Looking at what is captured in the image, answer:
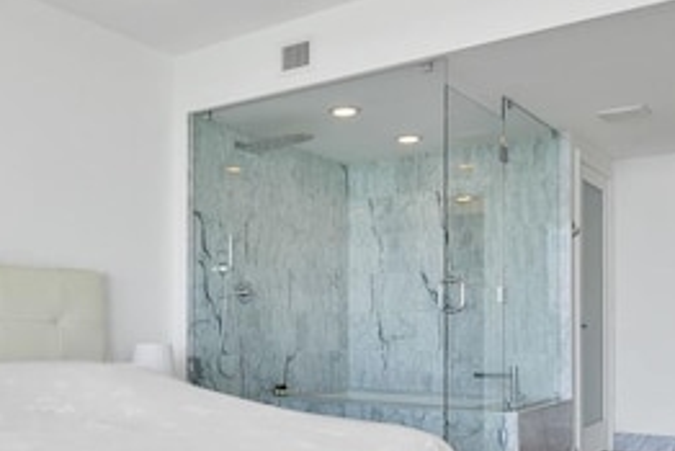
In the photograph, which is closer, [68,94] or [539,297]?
[68,94]

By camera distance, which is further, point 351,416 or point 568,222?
point 568,222

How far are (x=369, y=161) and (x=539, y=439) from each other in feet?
6.80

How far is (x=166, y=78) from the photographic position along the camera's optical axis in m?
4.89

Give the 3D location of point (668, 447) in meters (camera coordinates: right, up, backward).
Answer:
(2.46, -1.69, -6.28)

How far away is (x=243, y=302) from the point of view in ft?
16.2

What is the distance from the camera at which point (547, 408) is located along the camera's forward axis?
521 cm

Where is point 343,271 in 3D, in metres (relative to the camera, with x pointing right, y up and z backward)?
(0.02, -0.34, -5.69)

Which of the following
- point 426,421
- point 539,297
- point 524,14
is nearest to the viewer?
point 524,14

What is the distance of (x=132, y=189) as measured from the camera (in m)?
4.53

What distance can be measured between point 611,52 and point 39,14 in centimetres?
282

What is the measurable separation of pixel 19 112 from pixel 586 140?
3.95 m

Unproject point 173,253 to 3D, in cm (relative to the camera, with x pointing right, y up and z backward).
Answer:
(-100, -18, -477)

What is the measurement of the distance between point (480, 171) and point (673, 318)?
2.40m

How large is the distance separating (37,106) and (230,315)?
167 centimetres

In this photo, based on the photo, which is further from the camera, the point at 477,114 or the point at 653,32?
the point at 477,114

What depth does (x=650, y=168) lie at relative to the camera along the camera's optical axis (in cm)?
665

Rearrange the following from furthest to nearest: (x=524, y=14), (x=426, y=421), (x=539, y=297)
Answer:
(x=539, y=297), (x=426, y=421), (x=524, y=14)

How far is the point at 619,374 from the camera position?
6.55 metres

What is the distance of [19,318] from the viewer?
11.8ft

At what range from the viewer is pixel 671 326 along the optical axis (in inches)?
252

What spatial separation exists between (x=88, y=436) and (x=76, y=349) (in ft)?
4.58

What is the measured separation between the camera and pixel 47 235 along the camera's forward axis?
396cm
